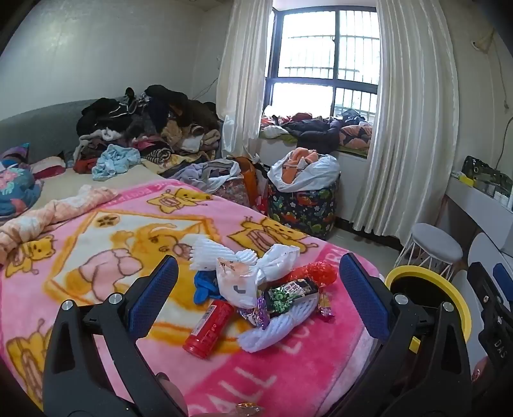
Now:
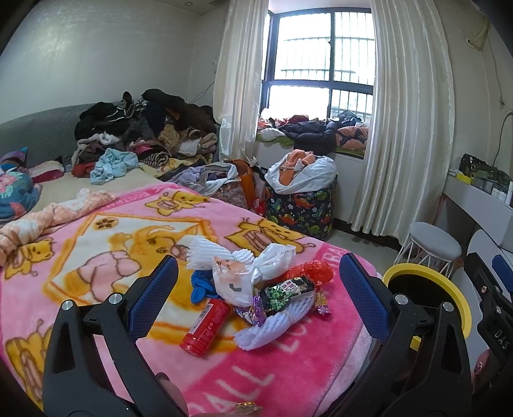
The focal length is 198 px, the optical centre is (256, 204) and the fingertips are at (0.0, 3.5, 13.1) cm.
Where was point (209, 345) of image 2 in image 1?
[212, 347]
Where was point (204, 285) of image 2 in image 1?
[207, 286]
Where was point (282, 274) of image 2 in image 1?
[285, 275]
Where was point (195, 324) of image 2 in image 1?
[198, 325]
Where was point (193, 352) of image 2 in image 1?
[196, 354]
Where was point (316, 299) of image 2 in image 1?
[319, 301]
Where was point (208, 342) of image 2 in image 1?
[211, 343]
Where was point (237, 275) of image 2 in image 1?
[241, 277]
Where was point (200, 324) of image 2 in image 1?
[203, 326]
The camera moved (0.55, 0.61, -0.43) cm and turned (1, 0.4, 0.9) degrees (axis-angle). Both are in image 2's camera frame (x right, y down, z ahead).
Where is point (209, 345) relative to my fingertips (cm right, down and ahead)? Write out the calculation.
Same point in image 1: (212, 347)
Lens distortion: too large to triangulate
Estimated depth ≈ 20.5 cm
Right of the camera ≈ -6.2 cm
Down from the camera ≈ 18.5 cm
Offset = (right, down, depth) − fingertips = (-6.2, 18.5, 20.5) − (0.0, 3.5, 13.1) = (-6.2, 15.0, 7.4) cm
Between the fingers? no
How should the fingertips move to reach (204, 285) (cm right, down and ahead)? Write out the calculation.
Same point in image 1: (207, 286)
Lens distortion: small
Without the rotation = (207, 286) rotated by (-1, -0.4, -0.9) degrees = (206, 291)
Shift in y = 291 − 285 = 6 px, too small to triangulate
Estimated depth ≈ 29.0 cm
Right of the camera ≈ -8.3 cm
Down from the camera ≈ 13.1 cm
Offset = (right, down, depth) − fingertips = (-8.3, 13.1, 29.0) − (0.0, 3.5, 13.1) = (-8.3, 9.6, 15.9) cm
Between the fingers? no
